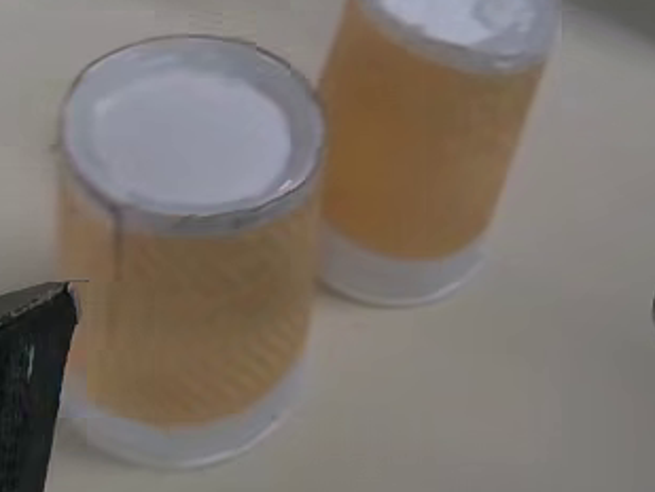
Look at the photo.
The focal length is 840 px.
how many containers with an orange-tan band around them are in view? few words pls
two of them
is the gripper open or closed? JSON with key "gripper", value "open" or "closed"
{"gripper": "open"}
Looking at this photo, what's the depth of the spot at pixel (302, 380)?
~23 cm
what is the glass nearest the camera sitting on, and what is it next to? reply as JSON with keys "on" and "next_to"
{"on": "pale flat surface", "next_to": "another similar glass"}
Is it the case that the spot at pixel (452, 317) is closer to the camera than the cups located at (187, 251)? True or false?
false
